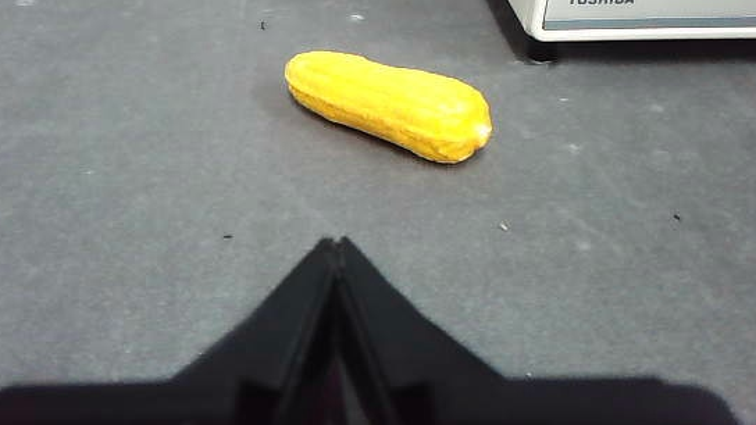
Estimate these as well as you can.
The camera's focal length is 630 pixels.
Grasp planning: width of the yellow vegetable?
A. 4.6 in
B. 1.6 in
C. 3.2 in
D. 2.2 in
B. 1.6 in
